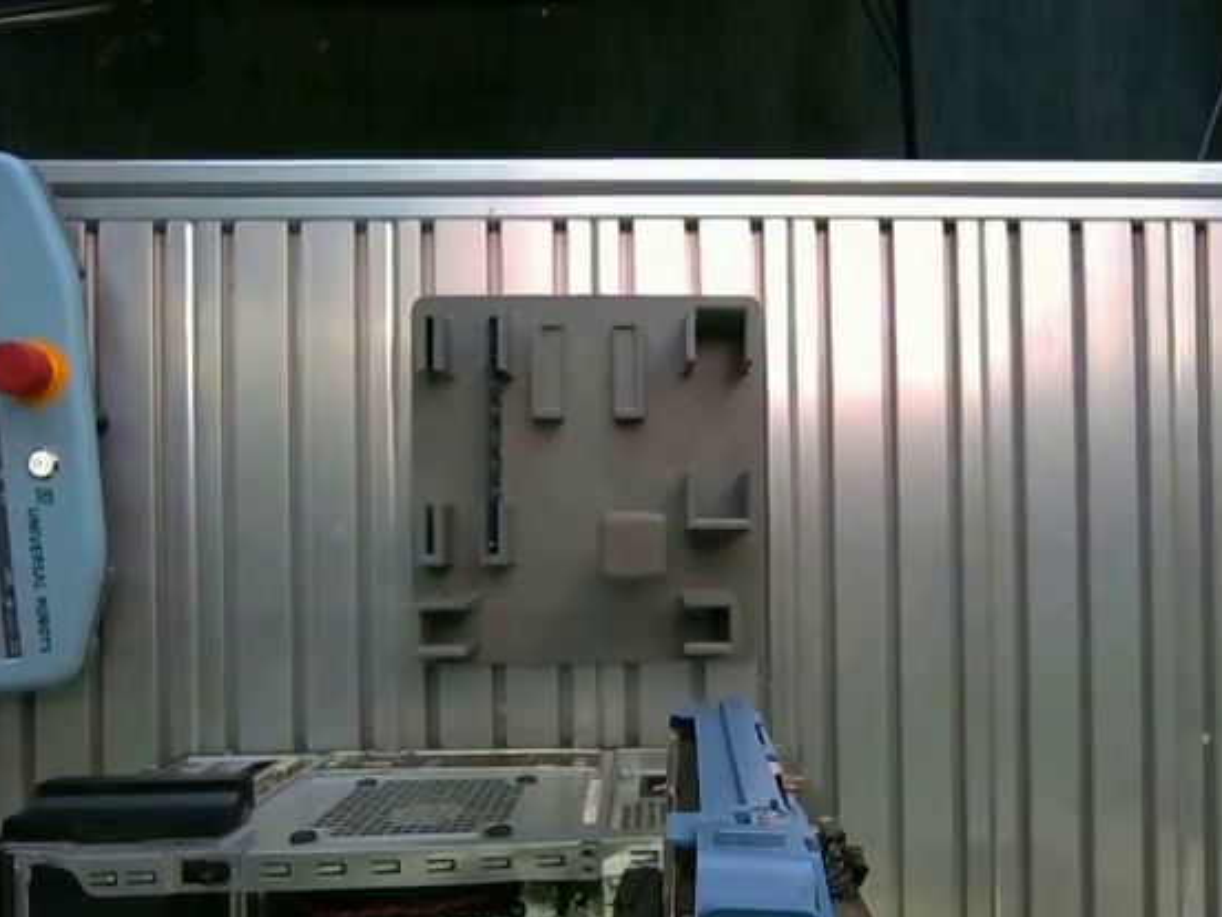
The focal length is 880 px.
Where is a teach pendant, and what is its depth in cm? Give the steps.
Location: (23, 421)
Endpoints: (40, 180), (40, 687)
Apparent size = 687 - 180 = 507 px
Real size ≈ 28.0 cm
Distance = focal length * real size / apparent size = 880 * 28.0 / 507 = 48.6 cm
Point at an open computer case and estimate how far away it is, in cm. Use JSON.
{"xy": [395, 822], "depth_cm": 38.1}
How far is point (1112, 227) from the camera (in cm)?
53.7
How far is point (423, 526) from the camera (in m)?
0.494
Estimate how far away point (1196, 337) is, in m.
0.538
